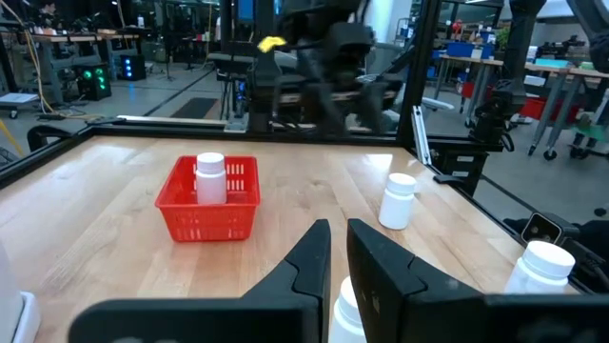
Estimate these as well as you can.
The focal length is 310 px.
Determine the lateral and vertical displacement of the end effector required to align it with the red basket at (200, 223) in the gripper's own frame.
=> 133 mm to the left; 117 mm down.
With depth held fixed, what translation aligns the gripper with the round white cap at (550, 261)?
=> 206 mm to the right; 109 mm down.
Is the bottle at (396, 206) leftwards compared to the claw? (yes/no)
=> No.
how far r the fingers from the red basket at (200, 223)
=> 279 mm.
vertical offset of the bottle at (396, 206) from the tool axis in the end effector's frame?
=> 126 mm down.
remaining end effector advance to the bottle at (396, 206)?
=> 279 mm.
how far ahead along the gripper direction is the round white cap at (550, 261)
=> 133 mm.
